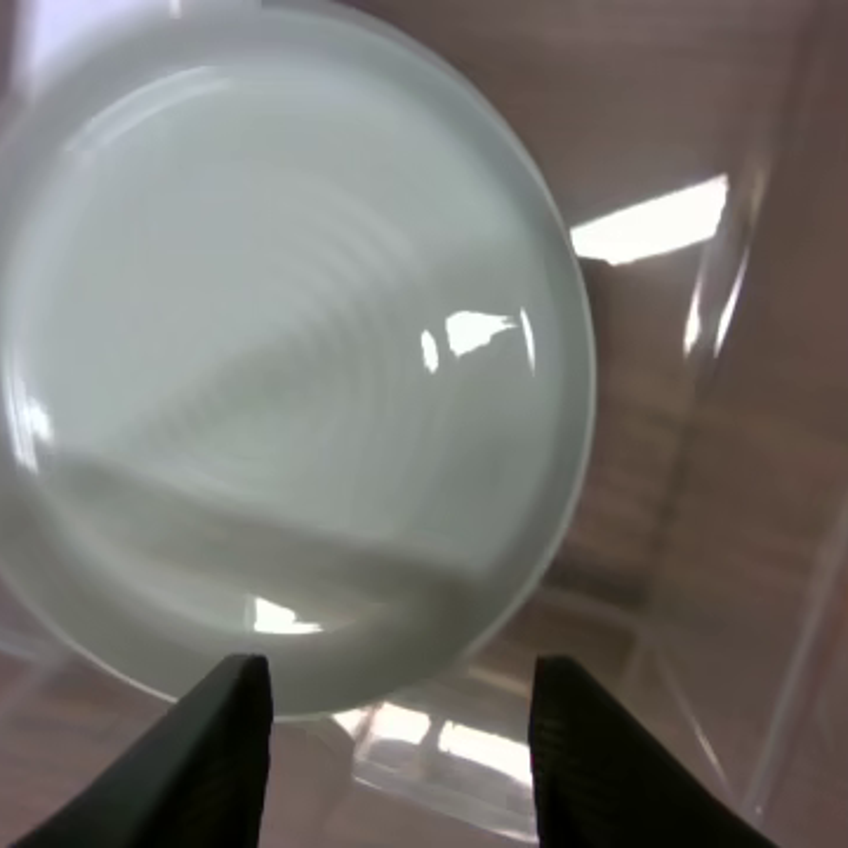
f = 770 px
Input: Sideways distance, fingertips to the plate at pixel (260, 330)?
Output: Around 3.5 centimetres left.
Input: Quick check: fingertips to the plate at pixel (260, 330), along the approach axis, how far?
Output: Approximately 12.8 centimetres.
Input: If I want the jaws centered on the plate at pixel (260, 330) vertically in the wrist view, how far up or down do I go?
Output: That's 0.7 centimetres up, gripper frame.
